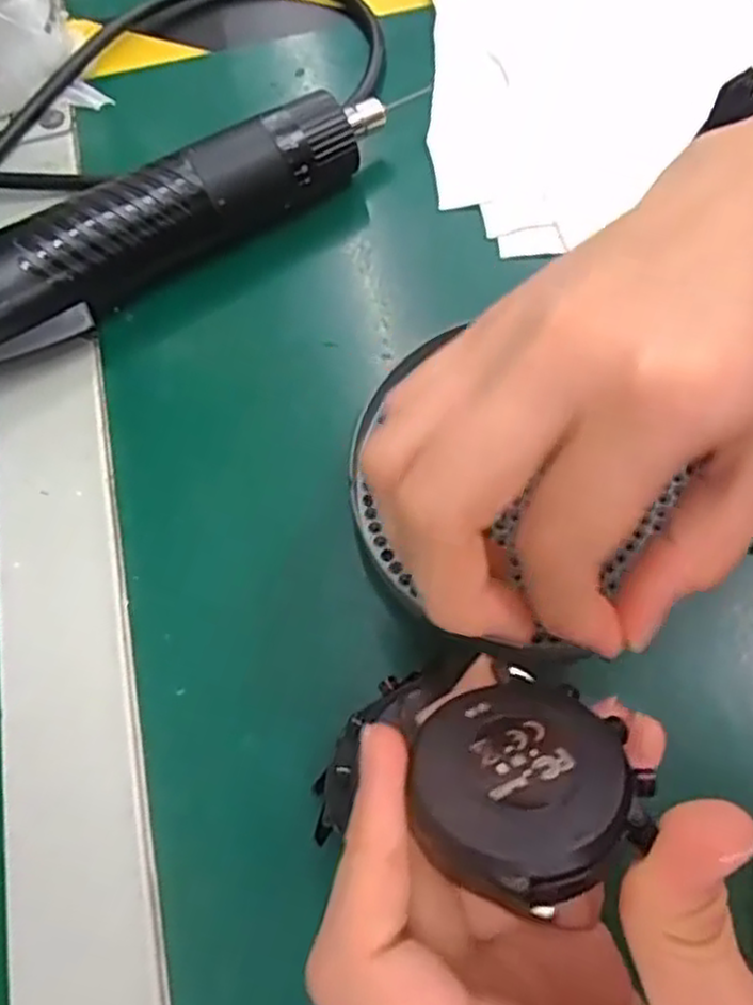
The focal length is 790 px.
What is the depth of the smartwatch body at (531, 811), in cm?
15.8
